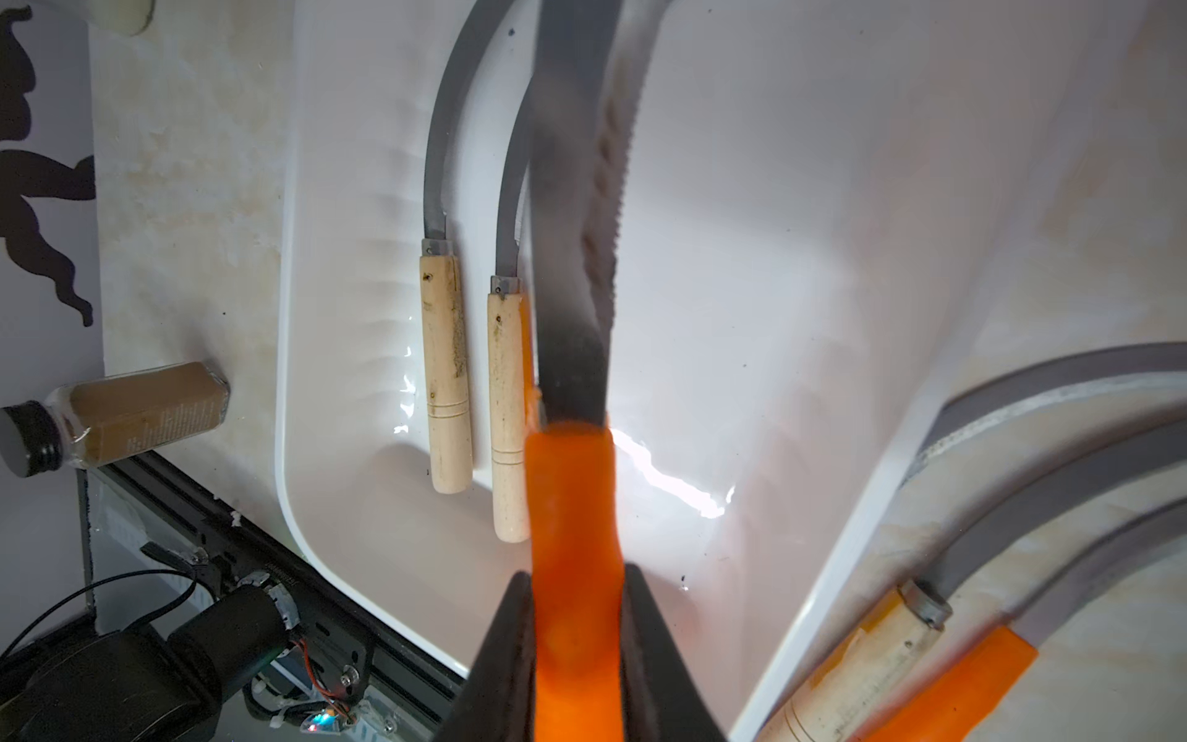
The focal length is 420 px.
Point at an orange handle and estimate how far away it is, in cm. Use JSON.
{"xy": [570, 452], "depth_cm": 7.5}
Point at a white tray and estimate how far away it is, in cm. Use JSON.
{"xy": [842, 130], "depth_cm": 16.5}
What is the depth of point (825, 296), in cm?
17.1
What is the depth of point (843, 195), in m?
0.167
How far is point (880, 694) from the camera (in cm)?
18.5
